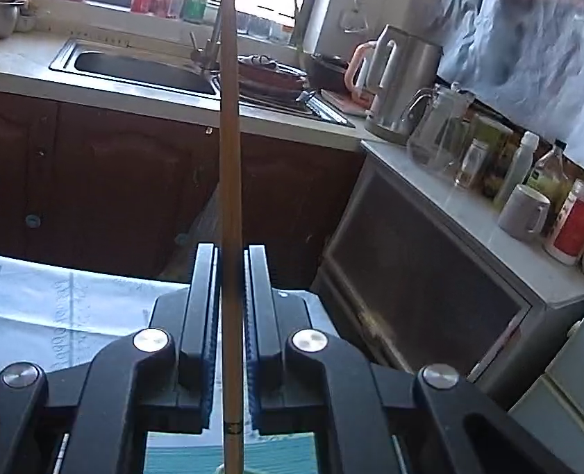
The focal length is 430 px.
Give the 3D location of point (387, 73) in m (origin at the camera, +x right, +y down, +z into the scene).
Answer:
(0.256, -0.412, 1.039)

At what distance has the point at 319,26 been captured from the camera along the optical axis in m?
1.379

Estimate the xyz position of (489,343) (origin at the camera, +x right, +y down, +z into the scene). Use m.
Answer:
(0.362, 0.210, 0.718)

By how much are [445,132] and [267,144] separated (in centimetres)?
42.9

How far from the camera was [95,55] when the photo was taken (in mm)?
1030

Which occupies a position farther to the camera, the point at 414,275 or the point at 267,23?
the point at 267,23

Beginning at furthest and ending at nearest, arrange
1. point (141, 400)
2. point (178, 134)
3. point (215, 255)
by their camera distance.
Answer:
point (178, 134)
point (215, 255)
point (141, 400)

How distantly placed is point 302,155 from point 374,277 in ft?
1.088

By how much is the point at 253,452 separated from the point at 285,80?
3.101ft

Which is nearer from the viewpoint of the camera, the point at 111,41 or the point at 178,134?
the point at 178,134

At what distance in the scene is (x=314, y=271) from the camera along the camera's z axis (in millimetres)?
1208

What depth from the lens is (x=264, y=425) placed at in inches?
3.14

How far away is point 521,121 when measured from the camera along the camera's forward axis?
0.992 metres

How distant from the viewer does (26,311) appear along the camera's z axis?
0.433 metres

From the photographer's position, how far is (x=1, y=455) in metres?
0.051

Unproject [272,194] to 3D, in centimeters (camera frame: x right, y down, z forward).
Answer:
(-4.6, -10.1, 101.4)

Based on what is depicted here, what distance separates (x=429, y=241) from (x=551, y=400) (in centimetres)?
42.0

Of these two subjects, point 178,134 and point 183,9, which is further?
point 183,9

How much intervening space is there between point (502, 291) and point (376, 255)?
1.097 ft

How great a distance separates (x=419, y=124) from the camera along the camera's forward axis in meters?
0.993

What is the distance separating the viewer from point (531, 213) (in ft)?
2.725

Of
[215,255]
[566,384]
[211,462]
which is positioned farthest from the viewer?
[566,384]

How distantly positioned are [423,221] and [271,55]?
87.8 centimetres
